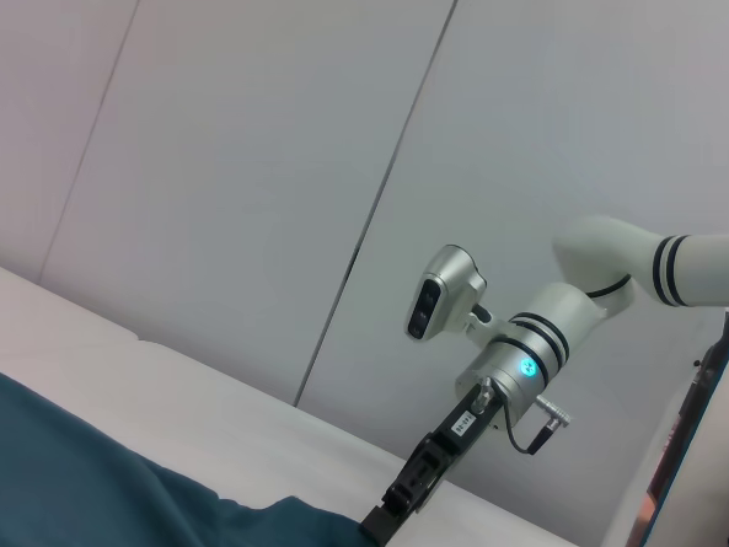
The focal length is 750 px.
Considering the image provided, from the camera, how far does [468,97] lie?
2.849ft

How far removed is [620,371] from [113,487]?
0.56 m

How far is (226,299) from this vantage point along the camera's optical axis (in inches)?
37.17

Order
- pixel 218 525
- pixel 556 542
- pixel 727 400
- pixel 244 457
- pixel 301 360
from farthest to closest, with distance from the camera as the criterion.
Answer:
pixel 727 400, pixel 301 360, pixel 556 542, pixel 244 457, pixel 218 525

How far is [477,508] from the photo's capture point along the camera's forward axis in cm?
80.7

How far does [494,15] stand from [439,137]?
14.7cm

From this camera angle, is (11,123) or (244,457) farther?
(11,123)

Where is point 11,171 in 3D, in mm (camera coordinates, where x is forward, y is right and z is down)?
(1008, -468, -135)

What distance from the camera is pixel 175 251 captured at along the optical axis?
95.9 cm

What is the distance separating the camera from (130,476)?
538 mm

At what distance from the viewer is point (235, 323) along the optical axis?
942 millimetres

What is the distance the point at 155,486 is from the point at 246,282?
17.20 inches

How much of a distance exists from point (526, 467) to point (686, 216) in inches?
13.05

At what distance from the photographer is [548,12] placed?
84.7 centimetres

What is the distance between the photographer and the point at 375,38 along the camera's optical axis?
2.928 ft

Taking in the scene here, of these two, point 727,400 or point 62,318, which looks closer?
point 62,318

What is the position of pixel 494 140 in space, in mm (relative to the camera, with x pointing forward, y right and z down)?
(863, 149, -152)
